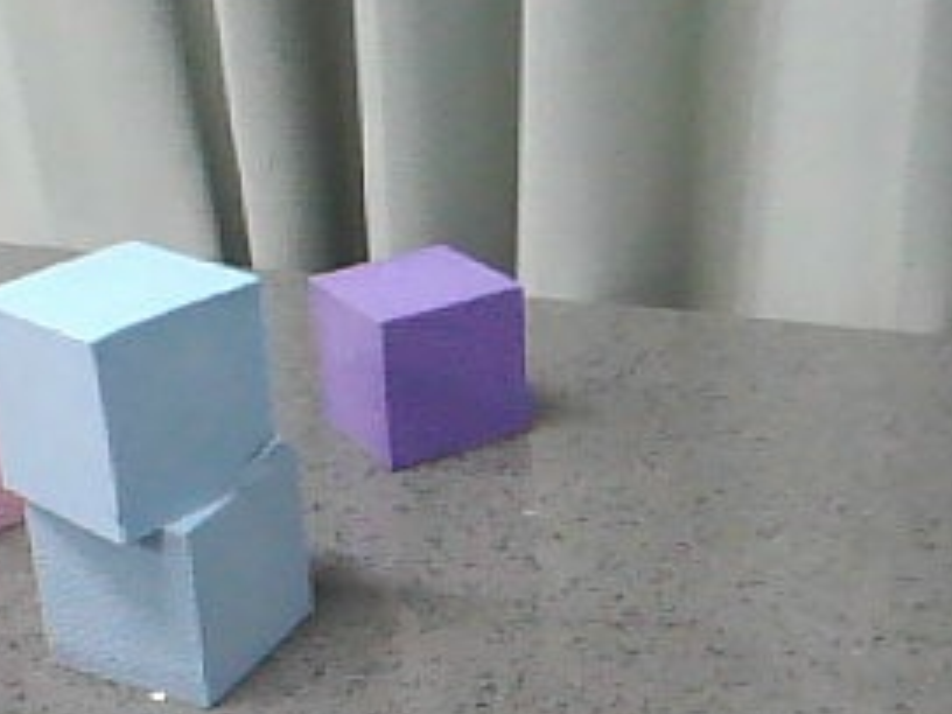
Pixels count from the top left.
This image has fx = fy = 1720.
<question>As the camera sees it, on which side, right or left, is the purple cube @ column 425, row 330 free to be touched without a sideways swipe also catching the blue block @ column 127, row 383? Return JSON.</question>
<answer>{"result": "right"}</answer>
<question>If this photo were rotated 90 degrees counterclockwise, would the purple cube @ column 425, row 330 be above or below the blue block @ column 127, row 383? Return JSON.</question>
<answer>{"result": "above"}</answer>
